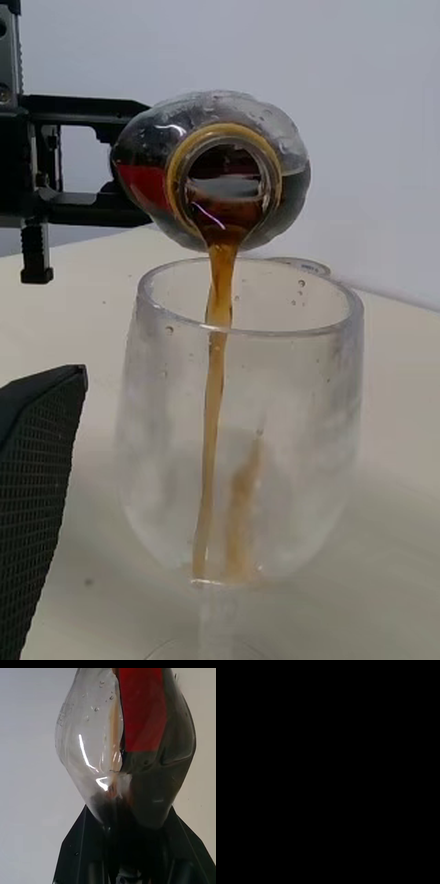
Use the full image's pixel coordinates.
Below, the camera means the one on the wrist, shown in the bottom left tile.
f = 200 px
Please estimate how far point [86, 821] lies from point [177, 840].
[a] 117 millimetres [b] 30 millimetres [c] 60 millimetres [d] 15 millimetres
Answer: [b]
How far does point [172, 819] lie from the point of view of this shot?
[a] 69 millimetres [b] 43 millimetres
Answer: [a]
Estimate how far from the lens point [191, 848] is.
[a] 111 millimetres [b] 62 millimetres [c] 198 millimetres
Answer: [b]
distance from camera to point [86, 821]?
[a] 68 millimetres [b] 106 millimetres
Answer: [a]
Depth to point [120, 838], please.
[a] 63 millimetres [b] 40 millimetres [c] 101 millimetres [d] 25 millimetres
Answer: [a]
What's the depth of point [85, 826] in this frame?
[a] 35 millimetres [b] 123 millimetres [c] 66 millimetres [d] 19 millimetres
Answer: [c]
What distance is point [208, 872] from the camera at?
[a] 122 millimetres [b] 58 millimetres
Answer: [b]
What's the camera's distance to point [177, 840]?
[a] 126 millimetres [b] 63 millimetres
Answer: [b]
